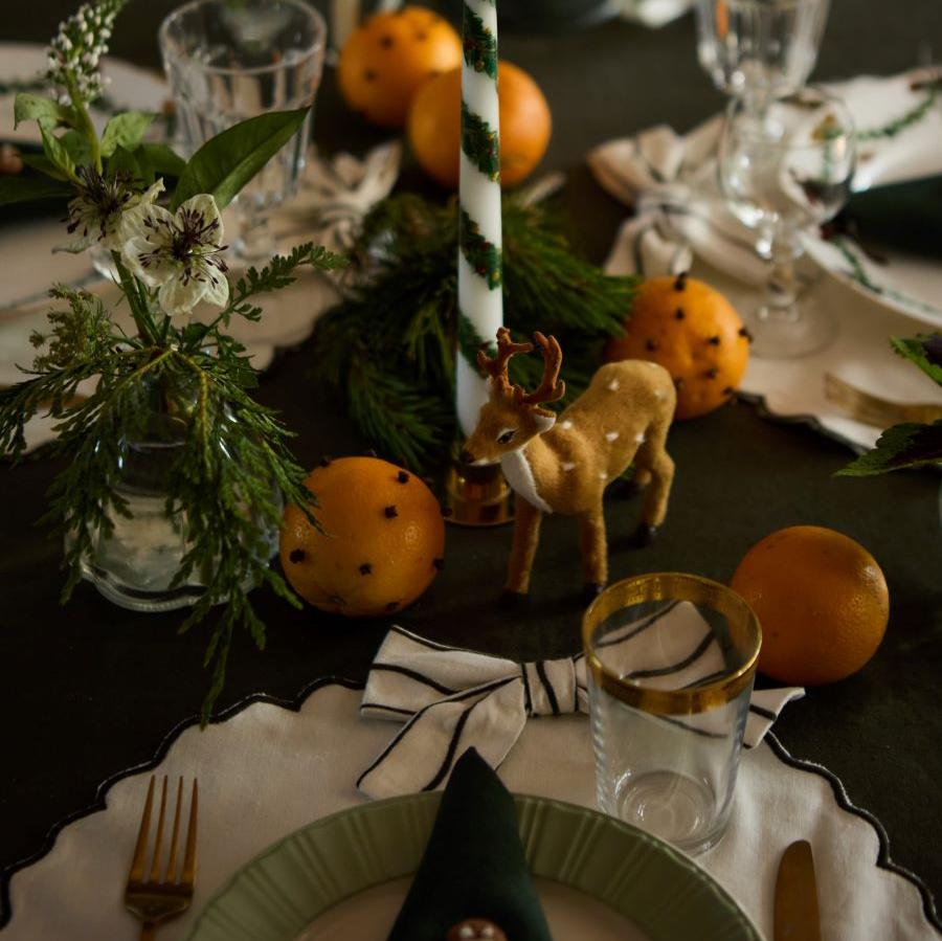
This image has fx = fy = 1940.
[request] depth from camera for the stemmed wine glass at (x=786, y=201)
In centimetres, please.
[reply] Roughly 107.3 cm.
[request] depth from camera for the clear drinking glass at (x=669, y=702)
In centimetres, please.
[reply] Roughly 75.6 cm.
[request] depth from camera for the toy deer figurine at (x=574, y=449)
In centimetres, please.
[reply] Roughly 87.9 cm.
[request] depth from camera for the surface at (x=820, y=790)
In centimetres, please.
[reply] Roughly 82.9 cm.
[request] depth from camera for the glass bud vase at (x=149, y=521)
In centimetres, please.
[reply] Roughly 91.7 cm.
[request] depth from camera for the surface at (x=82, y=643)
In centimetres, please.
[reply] Roughly 90.9 cm.
